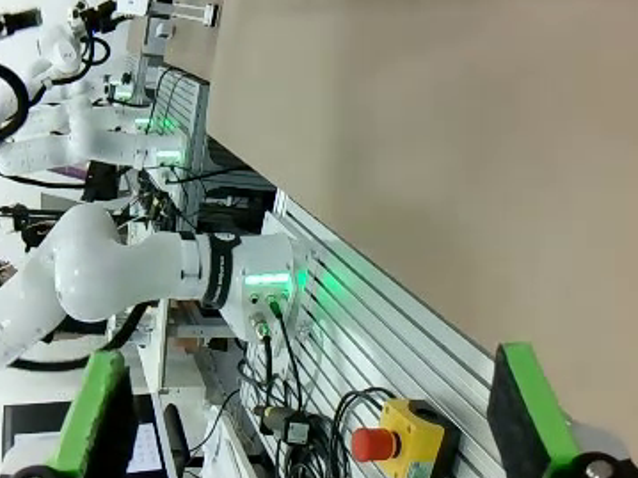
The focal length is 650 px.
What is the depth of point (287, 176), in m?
0.78
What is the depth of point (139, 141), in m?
2.15
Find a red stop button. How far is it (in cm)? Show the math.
Pixel: (391, 441)
Endpoints: (350, 445), (400, 445)
Span in the image = 400 - 350 = 50 px
Physical span: about 5.2 cm
Depth = focal length * physical span / span in the image = 650 * 5.2 / 50 = 67.6 cm
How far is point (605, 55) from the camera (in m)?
0.34
